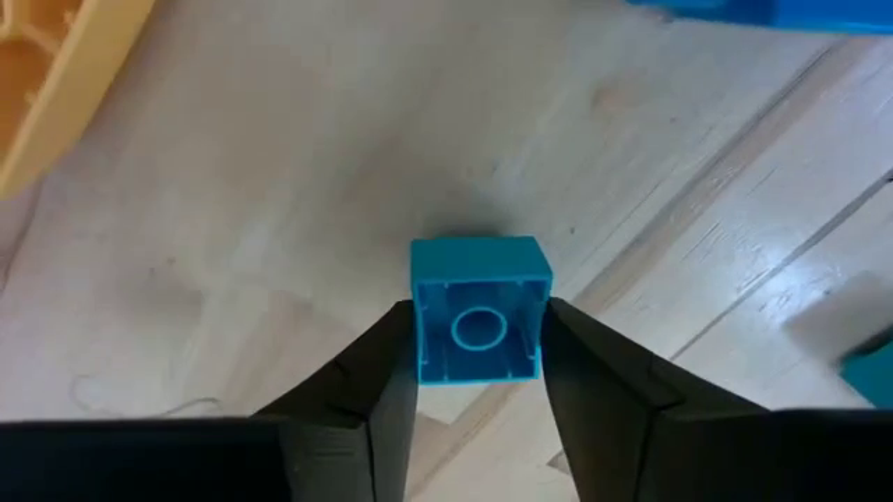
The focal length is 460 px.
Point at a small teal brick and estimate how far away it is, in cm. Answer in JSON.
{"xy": [479, 301], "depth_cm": 10.0}
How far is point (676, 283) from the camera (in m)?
0.126
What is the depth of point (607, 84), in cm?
9.9
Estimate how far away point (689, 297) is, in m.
0.129
